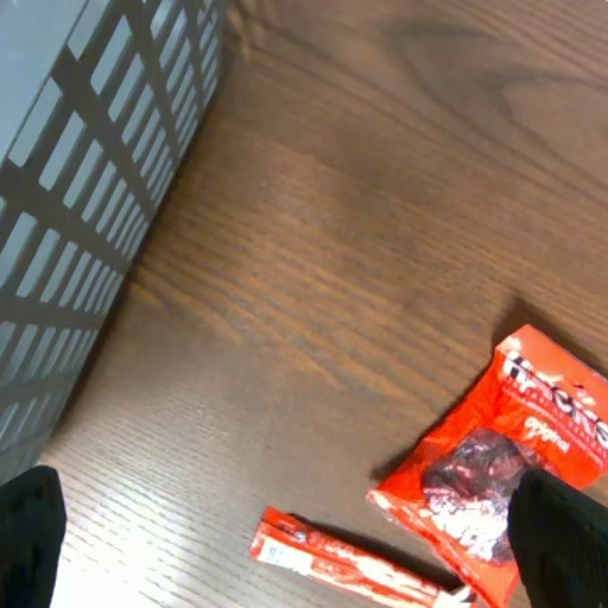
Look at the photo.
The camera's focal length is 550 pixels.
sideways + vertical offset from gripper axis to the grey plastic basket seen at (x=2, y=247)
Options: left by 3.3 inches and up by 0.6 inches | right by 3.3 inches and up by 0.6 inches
left by 3.3 inches and up by 0.6 inches
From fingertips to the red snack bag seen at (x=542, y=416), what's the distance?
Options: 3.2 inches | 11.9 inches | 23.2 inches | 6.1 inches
11.9 inches
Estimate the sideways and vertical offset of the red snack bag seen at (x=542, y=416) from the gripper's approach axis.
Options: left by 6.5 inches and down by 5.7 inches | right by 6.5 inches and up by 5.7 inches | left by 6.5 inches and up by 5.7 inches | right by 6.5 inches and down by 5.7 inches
right by 6.5 inches and down by 5.7 inches
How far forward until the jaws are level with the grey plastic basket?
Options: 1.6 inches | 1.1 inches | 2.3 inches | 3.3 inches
3.3 inches
